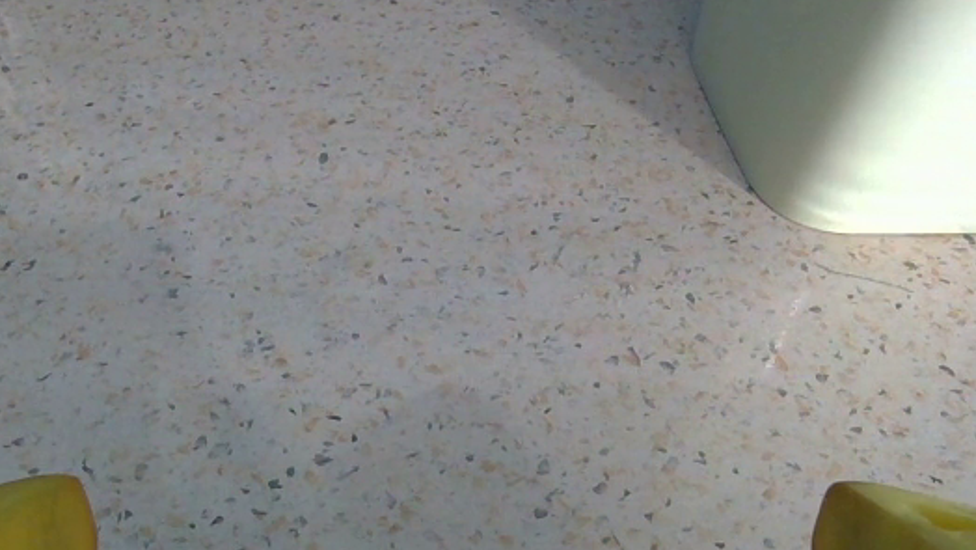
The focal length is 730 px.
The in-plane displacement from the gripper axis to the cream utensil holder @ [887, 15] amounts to 11.1 cm to the right and 4.4 cm up.
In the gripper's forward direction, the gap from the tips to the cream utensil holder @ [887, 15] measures 12.7 cm.
